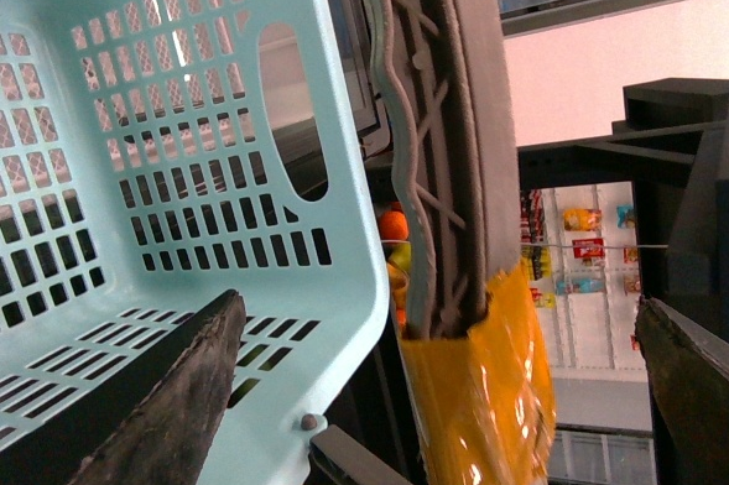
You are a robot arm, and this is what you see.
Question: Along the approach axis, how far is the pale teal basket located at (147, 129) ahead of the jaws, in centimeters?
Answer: About 22.9 cm, forward only.

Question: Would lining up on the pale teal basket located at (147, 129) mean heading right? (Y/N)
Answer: N

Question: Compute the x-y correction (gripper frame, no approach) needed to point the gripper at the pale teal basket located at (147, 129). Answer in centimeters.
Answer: It's 17.2 cm to the left and 4.8 cm down.

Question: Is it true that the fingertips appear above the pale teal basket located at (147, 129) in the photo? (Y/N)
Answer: N.

